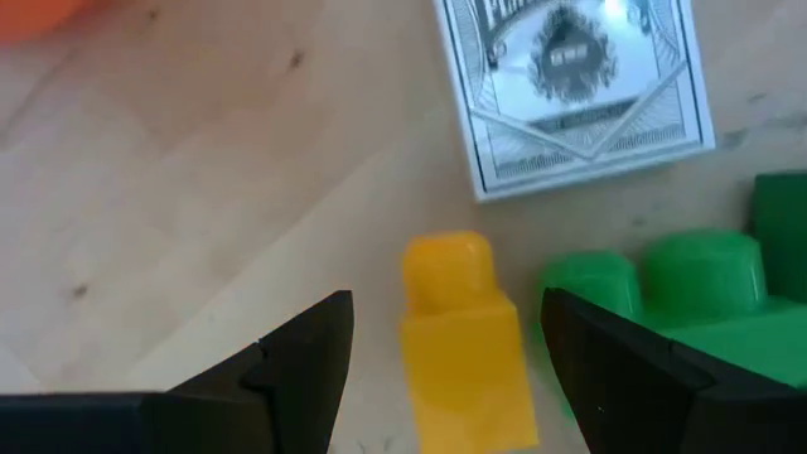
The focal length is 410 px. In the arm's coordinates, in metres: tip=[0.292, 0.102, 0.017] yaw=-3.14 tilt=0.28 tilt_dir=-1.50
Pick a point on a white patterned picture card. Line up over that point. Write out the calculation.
White patterned picture card: pixel (579, 86)
Spot straight below the gripper: (444, 302)
Gap right in the picture ≈ 0.036 m
Gap up in the picture ≈ 0.057 m
Picture right, in the arm's axes = (cos(yaw), sin(yaw)) = (cos(-3.14), sin(-3.14)) = (-1.000, -0.002)
Picture up, in the arm's axes = (-sin(yaw), cos(yaw)) = (0.002, -1.000)
Move = gap right * picture right + gap up * picture up = 0.036 * (-1.000, -0.002) + 0.057 * (0.002, -1.000) = (-0.036, -0.057) m
Target = tip + move = (0.292, 0.102) + (-0.036, -0.057) = (0.256, 0.045) m
Length of the move = sqrt((-0.036)^2 + (-0.057)^2) = 0.067 m
Lined up before the move (within 0.02 m)? 0.067 >= 0.02, so no
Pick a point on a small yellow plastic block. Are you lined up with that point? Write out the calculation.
Small yellow plastic block: pixel (460, 341)
Spot straight below the gripper: (444, 302)
Gap right in the picture ≈ 0.004 m
Gap up in the picture ≈ -0.009 m
Picture right, in the arm's axes = (cos(yaw), sin(yaw)) = (cos(-3.14), sin(-3.14)) = (-1.000, -0.002)
Picture up, in the arm's axes = (-sin(yaw), cos(yaw)) = (0.002, -1.000)
Move = gap right * picture right + gap up * picture up = 0.004 * (-1.000, -0.002) + (-0.009) * (0.002, -1.000) = (-0.004, 0.009) m
Target = tip + move = (0.292, 0.102) + (-0.004, 0.009) = (0.288, 0.111) m
Length of the move = sqrt((-0.004)^2 + 0.009^2) = 0.010 m
Lined up (within 0.02 m)? 0.010 < 0.02, so yes
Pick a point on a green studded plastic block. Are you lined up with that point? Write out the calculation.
Green studded plastic block: pixel (682, 284)
Spot straight below the gripper: (444, 302)
Gap right in the picture ≈ 0.064 m
Gap up in the picture ≈ 0.004 m
Picture right, in the arm's axes = (cos(yaw), sin(yaw)) = (cos(-3.14), sin(-3.14)) = (-1.000, -0.002)
Picture up, in the arm's axes = (-sin(yaw), cos(yaw)) = (0.002, -1.000)
Move = gap right * picture right + gap up * picture up = 0.064 * (-1.000, -0.002) + 0.004 * (0.002, -1.000) = (-0.064, -0.004) m
Target = tip + move = (0.292, 0.102) + (-0.064, -0.004) = (0.228, 0.098) m
Length of the move = sqrt((-0.064)^2 + (-0.004)^2) = 0.064 m
Lined up (within 0.02 m)? 0.064 >= 0.02, so no
